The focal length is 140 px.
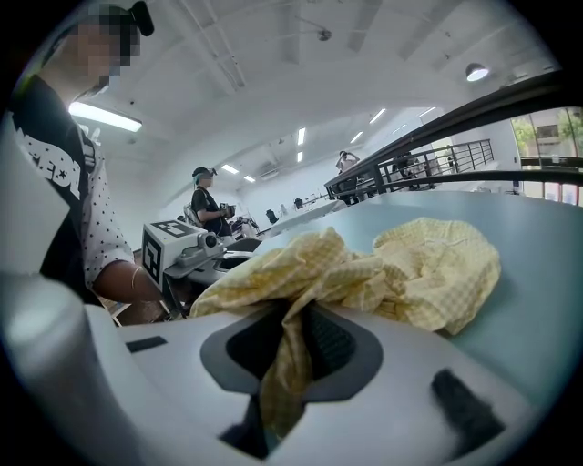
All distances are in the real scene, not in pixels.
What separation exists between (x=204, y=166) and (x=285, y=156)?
347.1 cm

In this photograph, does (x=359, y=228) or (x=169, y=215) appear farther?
(x=169, y=215)

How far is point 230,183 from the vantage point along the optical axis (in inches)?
198.66

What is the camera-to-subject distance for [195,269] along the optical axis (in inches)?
6.16

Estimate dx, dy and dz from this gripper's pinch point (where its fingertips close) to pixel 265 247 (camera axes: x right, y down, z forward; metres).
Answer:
(-0.144, 0.017, 0.559)

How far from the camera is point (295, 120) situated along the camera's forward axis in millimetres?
2088

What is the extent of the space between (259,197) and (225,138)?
329.5 centimetres

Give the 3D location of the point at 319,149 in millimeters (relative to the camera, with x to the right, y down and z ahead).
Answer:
(893, -3233, 4831)

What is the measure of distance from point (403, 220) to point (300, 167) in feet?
17.83

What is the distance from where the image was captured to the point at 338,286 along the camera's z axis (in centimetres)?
9.7

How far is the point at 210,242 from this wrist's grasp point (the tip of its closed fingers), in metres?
0.17

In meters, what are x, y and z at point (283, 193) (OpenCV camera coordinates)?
(-0.493, -1.575, 5.334)

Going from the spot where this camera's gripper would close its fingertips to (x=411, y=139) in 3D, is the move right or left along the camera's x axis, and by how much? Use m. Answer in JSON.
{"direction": "right", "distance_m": 0.537}

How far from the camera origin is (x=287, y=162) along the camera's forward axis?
16.591 feet

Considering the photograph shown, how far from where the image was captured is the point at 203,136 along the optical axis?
204.9 cm

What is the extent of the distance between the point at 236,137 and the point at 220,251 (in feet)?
9.11

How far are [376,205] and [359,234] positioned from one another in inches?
12.34

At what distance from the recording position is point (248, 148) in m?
2.23

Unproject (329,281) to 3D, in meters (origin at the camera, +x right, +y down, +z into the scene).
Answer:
(0.024, 0.035, 0.096)

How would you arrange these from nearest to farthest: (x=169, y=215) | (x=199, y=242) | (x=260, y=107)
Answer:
(x=199, y=242) → (x=260, y=107) → (x=169, y=215)

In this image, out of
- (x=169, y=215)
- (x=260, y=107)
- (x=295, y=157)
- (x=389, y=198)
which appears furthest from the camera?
(x=295, y=157)

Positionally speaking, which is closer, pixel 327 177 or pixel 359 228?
pixel 359 228

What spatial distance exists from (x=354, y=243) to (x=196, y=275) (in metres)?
0.32

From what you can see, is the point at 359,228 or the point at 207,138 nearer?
the point at 359,228

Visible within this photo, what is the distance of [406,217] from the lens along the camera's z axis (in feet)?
1.06

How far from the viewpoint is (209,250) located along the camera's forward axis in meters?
0.20
